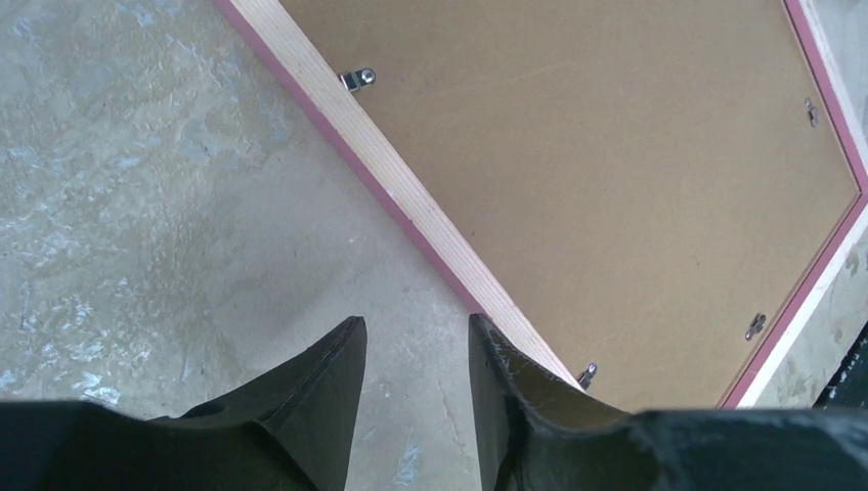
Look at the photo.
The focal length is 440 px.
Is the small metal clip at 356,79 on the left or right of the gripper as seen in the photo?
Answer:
Left.
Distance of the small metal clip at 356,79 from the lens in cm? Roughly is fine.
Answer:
19 centimetres.
